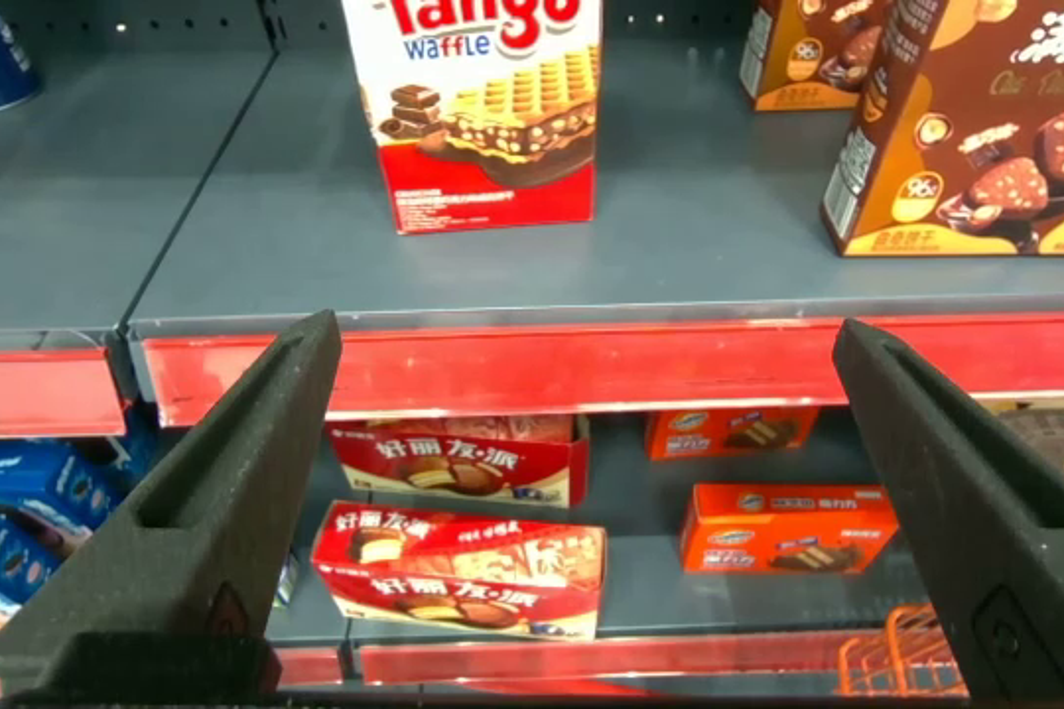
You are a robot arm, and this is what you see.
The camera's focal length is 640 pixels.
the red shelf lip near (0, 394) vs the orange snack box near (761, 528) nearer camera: The red shelf lip.
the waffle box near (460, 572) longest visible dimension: 23.0 centimeters.
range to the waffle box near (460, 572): 50.1 centimeters.
